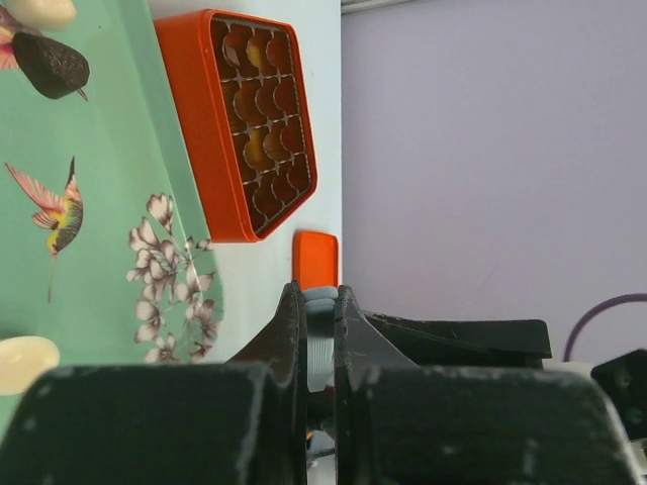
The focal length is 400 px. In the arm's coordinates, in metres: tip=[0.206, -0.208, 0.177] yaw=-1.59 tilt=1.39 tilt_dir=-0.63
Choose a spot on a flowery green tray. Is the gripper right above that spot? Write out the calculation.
Flowery green tray: pixel (111, 277)
Spot straight below the gripper: (12, 287)
Error right in the image ≈ 0.062 m
Error up in the image ≈ 0.004 m
Image right, in the arm's axes = (cos(yaw), sin(yaw)) = (cos(-1.59), sin(-1.59)) = (-0.019, -1.000)
Image up, in the arm's axes = (-sin(yaw), cos(yaw)) = (1.000, -0.019)
Move = error right * image right + error up * image up = 0.062 * (-0.019, -1.000) + 0.004 * (1.000, -0.019) = (0.003, -0.062) m
Target = tip + move = (0.206, -0.208) + (0.003, -0.062) = (0.209, -0.270) m
Length of the move = sqrt(0.003^2 + (-0.062)^2) = 0.062 m
Lined up (within 0.02 m)? 0.062 >= 0.02, so no
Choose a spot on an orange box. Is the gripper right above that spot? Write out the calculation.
Orange box: pixel (235, 73)
Spot straight below the gripper: (12, 287)
Error right in the image ≈ 0.139 m
Error up in the image ≈ 0.171 m
Image right, in the arm's axes = (cos(yaw), sin(yaw)) = (cos(-1.59), sin(-1.59)) = (-0.019, -1.000)
Image up, in the arm's axes = (-sin(yaw), cos(yaw)) = (1.000, -0.019)
Move = error right * image right + error up * image up = 0.139 * (-0.019, -1.000) + 0.171 * (1.000, -0.019) = (0.168, -0.142) m
Target = tip + move = (0.206, -0.208) + (0.168, -0.142) = (0.374, -0.350) m
Length of the move = sqrt(0.168^2 + (-0.142)^2) = 0.220 m
Lined up (within 0.02 m)? 0.220 >= 0.02, so no
